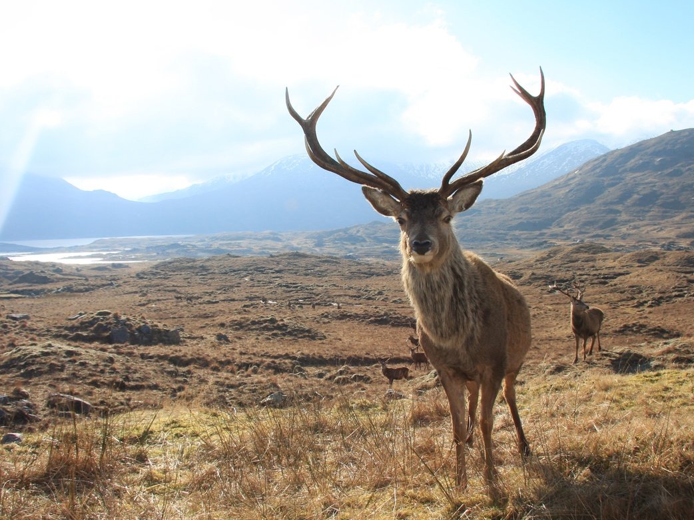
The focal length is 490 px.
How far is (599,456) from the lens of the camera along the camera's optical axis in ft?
15.3

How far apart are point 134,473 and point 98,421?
2.15m

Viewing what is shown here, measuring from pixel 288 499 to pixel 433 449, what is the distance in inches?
69.4

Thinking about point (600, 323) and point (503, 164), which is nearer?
point (503, 164)

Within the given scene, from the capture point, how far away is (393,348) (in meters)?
24.4

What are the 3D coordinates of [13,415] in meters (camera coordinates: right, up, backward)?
(-6.35, -2.97, -9.04)

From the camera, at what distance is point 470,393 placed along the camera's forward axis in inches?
226

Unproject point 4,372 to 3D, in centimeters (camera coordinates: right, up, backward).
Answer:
(-992, -327, -1377)

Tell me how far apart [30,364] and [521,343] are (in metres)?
14.2

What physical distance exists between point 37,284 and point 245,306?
41.4m

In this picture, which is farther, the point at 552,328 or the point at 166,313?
the point at 166,313

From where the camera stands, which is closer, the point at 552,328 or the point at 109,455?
the point at 109,455

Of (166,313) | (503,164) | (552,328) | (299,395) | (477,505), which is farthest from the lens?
(166,313)

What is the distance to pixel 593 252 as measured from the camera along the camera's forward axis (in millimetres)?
69318

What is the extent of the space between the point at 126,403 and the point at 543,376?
10288 mm

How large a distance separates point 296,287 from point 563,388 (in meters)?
48.6

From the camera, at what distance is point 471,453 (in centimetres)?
505

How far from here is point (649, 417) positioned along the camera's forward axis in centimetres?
583

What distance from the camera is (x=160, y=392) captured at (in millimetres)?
13660

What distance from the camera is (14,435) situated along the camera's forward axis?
23.5 ft

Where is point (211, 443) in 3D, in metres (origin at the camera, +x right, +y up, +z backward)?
(-1.78, -2.41, -6.31)

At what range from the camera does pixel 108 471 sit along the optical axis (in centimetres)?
506

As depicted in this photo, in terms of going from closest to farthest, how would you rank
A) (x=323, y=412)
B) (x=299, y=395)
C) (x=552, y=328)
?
(x=323, y=412) → (x=299, y=395) → (x=552, y=328)
